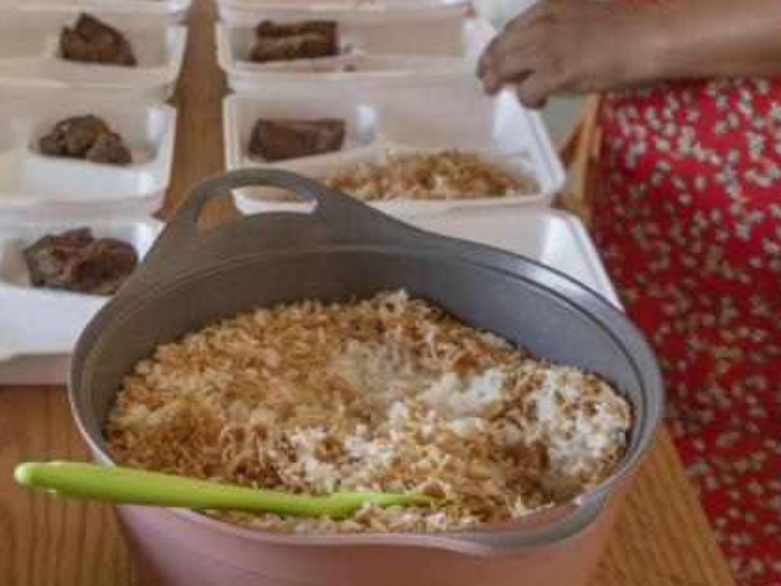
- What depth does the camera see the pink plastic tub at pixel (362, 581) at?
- The pink plastic tub at pixel (362, 581) appears at a camera distance of 80 cm.
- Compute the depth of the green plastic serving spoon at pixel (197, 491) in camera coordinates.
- The estimated depth of the green plastic serving spoon at pixel (197, 491) from the camera is 82 cm.
